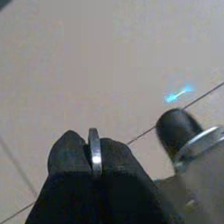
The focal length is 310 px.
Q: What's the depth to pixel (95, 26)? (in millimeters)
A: 598 millimeters
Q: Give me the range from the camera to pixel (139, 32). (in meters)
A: 0.594 meters
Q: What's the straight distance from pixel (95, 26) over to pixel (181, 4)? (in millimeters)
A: 159 millimeters
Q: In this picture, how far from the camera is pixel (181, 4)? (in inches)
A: 23.0 inches
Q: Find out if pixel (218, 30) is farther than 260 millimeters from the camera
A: yes
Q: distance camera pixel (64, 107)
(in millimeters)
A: 614 millimeters
